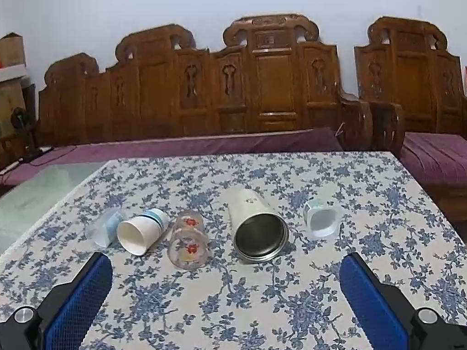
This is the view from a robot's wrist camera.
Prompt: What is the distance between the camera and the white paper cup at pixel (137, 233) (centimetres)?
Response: 47.3cm

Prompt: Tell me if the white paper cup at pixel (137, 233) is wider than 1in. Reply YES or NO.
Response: YES

